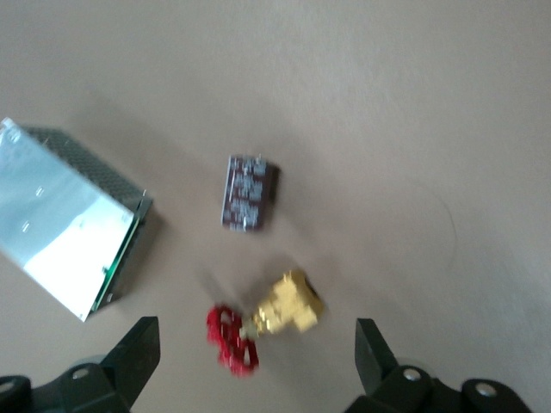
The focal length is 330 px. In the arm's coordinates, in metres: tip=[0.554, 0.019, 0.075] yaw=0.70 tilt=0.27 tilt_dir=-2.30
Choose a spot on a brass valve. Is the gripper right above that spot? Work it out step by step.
Brass valve: pixel (288, 305)
Going straight down, the gripper lands at: (285, 294)
Error right in the picture ≈ 0.003 m
Error up in the picture ≈ -0.008 m
Picture right, in the arm's axes = (cos(yaw), sin(yaw)) = (cos(0.70), sin(0.70)) = (0.765, 0.644)
Picture up, in the arm's axes = (-sin(yaw), cos(yaw)) = (-0.644, 0.765)
Move = error right × picture right + error up × picture up = 0.003 × (0.765, 0.644) + (-0.008) × (-0.644, 0.765) = (0.007, -0.004) m
Goal = tip + move = (0.554, 0.019) + (0.007, -0.004) = (0.561, 0.015) m
Length of the move = √(0.007² + (-0.004)²) = 0.008 m
Lined up (within 0.02 m)? 0.008 < 0.02, so yes
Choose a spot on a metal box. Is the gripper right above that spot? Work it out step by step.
Metal box: pixel (65, 237)
Going straight down, the gripper lands at: (285, 294)
Error right in the picture ≈ -0.163 m
Error up in the picture ≈ 0.035 m
Picture right, in the arm's axes = (cos(yaw), sin(yaw)) = (cos(0.70), sin(0.70)) = (0.765, 0.644)
Picture up, in the arm's axes = (-sin(yaw), cos(yaw)) = (-0.644, 0.765)
Move = error right × picture right + error up × picture up = -0.163 × (0.765, 0.644) + 0.035 × (-0.644, 0.765) = (-0.147, -0.078) m
Goal = tip + move = (0.554, 0.019) + (-0.147, -0.078) = (0.407, -0.059) m
Length of the move = √((-0.147)² + (-0.078)²) = 0.166 m
Lined up (within 0.02 m)? 0.166 ≥ 0.02, so no
